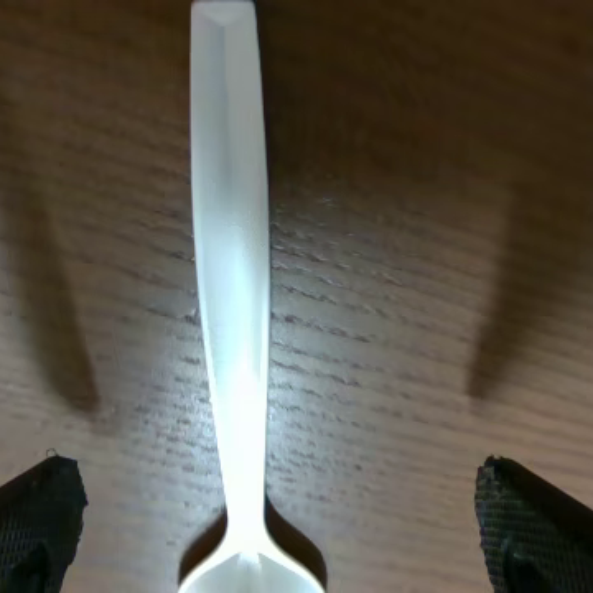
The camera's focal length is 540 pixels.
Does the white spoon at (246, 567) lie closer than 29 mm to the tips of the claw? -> Nope
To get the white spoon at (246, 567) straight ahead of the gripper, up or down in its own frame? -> Down
